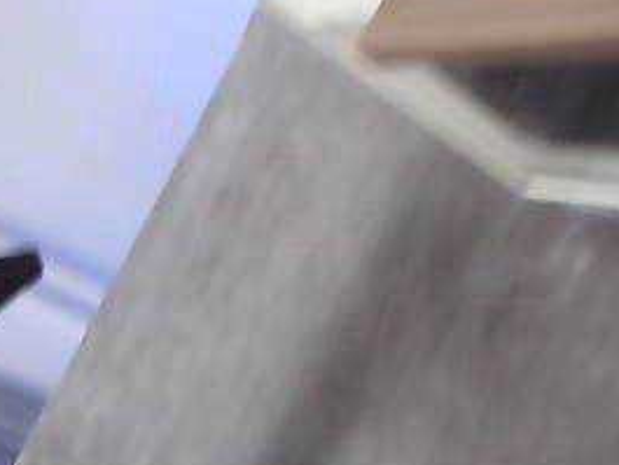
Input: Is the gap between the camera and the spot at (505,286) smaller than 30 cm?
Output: No.
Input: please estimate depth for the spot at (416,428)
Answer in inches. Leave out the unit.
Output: 20.6
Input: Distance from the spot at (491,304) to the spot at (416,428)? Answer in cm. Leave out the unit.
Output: 7.3
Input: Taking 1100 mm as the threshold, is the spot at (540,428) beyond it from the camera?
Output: No.
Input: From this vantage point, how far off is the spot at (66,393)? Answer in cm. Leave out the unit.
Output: 85.5
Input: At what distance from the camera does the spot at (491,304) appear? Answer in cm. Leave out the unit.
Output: 52.5
